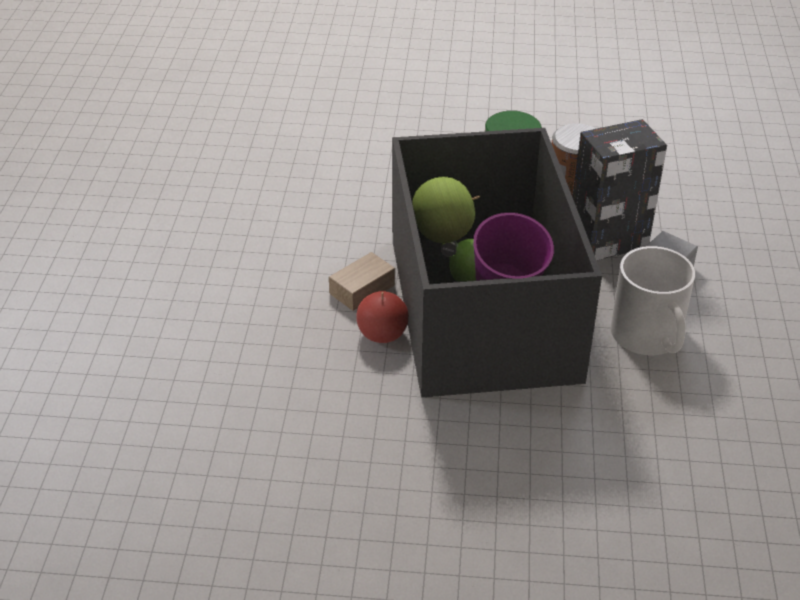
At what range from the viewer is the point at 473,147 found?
153.3 cm

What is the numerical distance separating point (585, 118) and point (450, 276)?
45.0cm

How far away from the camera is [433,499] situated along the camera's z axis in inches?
50.77

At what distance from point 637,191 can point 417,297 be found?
14.50 inches

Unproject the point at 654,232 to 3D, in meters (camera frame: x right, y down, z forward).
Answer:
(0.354, -0.094, 1.645)

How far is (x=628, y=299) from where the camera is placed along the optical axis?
4.671 feet

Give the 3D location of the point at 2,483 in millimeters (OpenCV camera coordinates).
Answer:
(-438, 202, 1304)

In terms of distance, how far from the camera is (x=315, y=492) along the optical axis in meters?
1.296

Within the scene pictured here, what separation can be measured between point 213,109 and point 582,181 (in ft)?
2.108

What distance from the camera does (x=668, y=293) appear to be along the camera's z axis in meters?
1.394

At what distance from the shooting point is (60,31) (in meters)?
2.066

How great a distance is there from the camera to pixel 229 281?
1563 millimetres

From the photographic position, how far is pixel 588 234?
157.5 cm

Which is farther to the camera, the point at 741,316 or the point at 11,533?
the point at 741,316

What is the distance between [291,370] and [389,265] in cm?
20.4

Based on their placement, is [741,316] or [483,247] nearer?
[483,247]

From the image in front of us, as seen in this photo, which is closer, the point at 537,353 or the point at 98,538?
the point at 98,538

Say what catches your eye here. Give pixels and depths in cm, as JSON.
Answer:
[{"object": "mug", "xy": [648, 310], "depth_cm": 141.4}, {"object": "cup", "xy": [511, 248], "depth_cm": 139.2}]
